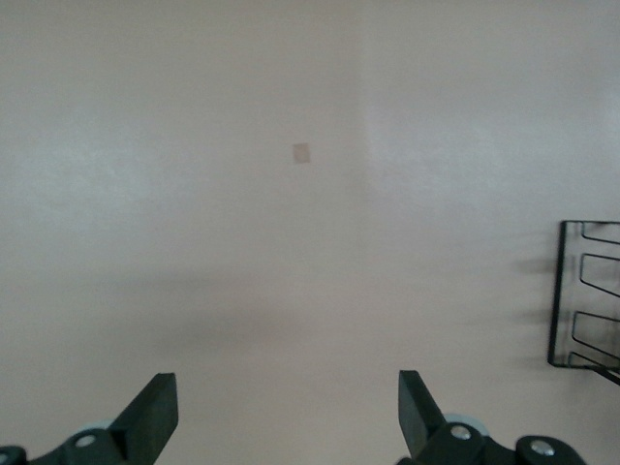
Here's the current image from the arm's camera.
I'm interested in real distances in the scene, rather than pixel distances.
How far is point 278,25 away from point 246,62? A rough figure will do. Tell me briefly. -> 7 centimetres
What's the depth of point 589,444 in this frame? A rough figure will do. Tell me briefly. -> Roughly 58 centimetres.
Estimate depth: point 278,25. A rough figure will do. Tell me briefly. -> The camera is 55 centimetres from point 278,25.
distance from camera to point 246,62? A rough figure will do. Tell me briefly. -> Roughly 56 centimetres.
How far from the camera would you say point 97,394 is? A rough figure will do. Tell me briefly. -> Roughly 60 centimetres from the viewpoint.
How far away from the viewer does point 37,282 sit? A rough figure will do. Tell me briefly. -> 59 centimetres from the camera.
